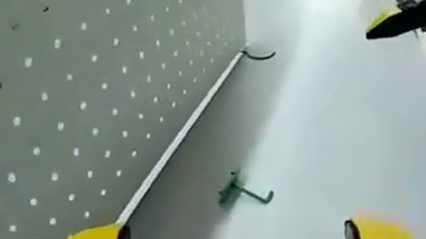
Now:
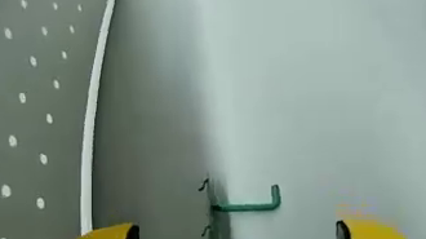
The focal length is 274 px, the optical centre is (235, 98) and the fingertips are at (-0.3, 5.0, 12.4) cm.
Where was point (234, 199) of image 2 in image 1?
[247, 186]
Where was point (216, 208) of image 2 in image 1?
[234, 185]
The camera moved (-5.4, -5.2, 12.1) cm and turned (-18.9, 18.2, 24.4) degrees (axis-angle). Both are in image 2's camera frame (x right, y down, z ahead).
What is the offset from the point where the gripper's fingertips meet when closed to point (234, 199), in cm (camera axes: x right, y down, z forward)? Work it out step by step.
In image 1: (247, 186)
Lens distortion: small
Corrected for the turn = (247, 186) rotated by (18.9, -18.2, -24.4) degrees = (178, 101)
Disparity in y = 101 − 199 = -98 px
Pixels from centre = 101 − 98 = 3 px
Depth = (focal length × move down − pixels from centre × move ahead) ÷ disparity = (274 × (-5.2) − 3 × 12.1) ÷ (-98) = (-1424.8 − 36.3) ÷ (-98) = -1461.1 ÷ (-98) = 14.9 cm
Right of the camera ≈ -0.1 cm
Down from the camera ≈ 5.8 cm
Offset = (right, down, depth) − fingertips = (-0.1, 5.8, 14.9) − (-0.3, 5.0, 12.4) = (0.2, 0.8, 2.5) cm
Would closing now pinch that exact spot? no
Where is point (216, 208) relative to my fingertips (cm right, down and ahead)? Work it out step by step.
In image 1: (234, 185)
Lens distortion: small
Corrected for the turn = (234, 185) rotated by (18.9, -18.2, -24.4) degrees = (165, 106)
Disparity in y = 106 − 208 = -102 px
Pixels from centre = 106 − 98 = 8 px
Depth = (focal length × move down − pixels from centre × move ahead) ÷ disparity = (274 × (-5.2) − 8 × 12.1) ÷ (-102) = (-1424.8 − 96.8) ÷ (-102) = -1521.6 ÷ (-102) = 14.9 cm
Right of the camera ≈ -1.1 cm
Down from the camera ≈ 6.3 cm
Offset = (right, down, depth) − fingertips = (-1.1, 6.3, 14.9) − (-0.3, 5.0, 12.4) = (-0.8, 1.3, 2.5) cm
Would closing now pinch that exact spot? no
